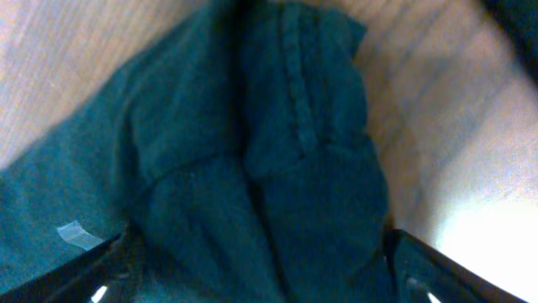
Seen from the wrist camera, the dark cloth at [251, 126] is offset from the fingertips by 4 millimeters left.
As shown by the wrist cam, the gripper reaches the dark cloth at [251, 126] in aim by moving up.
